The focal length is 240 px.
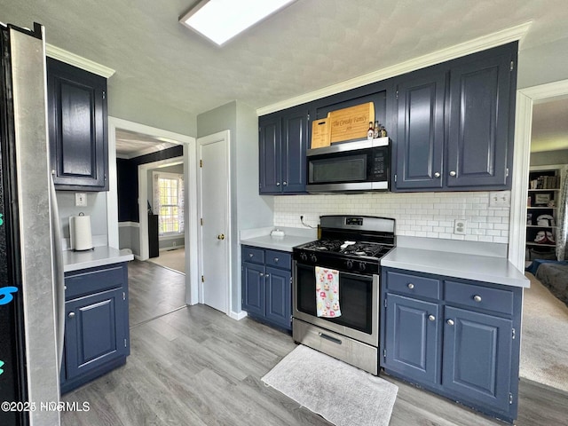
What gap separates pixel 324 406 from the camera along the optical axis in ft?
5.24

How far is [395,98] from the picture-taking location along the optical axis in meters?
2.01

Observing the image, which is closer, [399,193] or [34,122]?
[34,122]

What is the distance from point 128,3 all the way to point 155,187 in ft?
18.0

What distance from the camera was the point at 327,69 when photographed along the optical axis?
2045 mm

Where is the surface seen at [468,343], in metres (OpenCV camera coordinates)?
(1.17, 0.83, 1.53)

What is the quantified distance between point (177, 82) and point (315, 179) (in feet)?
5.27

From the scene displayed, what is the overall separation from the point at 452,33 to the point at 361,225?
161cm

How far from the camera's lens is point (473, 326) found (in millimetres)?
1509

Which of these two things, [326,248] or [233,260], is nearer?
[326,248]

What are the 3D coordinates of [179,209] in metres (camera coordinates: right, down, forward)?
(-3.00, -0.09, 6.90)

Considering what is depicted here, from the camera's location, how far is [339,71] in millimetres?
2072

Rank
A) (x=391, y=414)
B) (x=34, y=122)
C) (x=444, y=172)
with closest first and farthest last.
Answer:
(x=34, y=122), (x=391, y=414), (x=444, y=172)

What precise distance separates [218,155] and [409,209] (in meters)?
2.13

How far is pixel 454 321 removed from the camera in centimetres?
156

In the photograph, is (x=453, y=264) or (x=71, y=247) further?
(x=71, y=247)

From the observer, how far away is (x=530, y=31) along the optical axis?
5.20 feet

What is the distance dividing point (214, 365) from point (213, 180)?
1.91 metres

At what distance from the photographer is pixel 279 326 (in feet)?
8.28

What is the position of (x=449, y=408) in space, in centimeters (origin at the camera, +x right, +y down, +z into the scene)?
(109, 129, 158)

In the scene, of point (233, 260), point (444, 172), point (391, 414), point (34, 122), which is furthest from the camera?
point (233, 260)

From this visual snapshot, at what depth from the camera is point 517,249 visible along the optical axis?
180cm

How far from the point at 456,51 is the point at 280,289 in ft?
7.97
